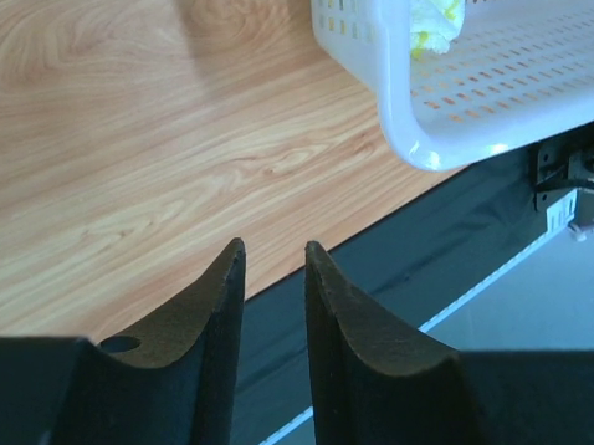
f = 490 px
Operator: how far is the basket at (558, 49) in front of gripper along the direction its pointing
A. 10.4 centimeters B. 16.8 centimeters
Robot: B
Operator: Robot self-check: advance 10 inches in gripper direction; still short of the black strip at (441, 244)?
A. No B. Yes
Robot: A
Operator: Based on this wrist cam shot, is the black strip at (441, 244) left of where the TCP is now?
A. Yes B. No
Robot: B
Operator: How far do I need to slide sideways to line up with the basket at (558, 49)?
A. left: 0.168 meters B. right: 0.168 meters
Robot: B
